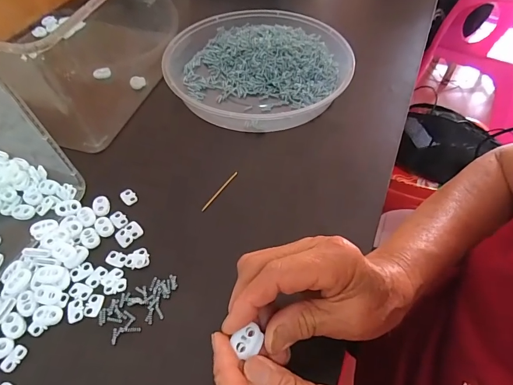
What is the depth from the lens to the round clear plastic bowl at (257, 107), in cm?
46.4
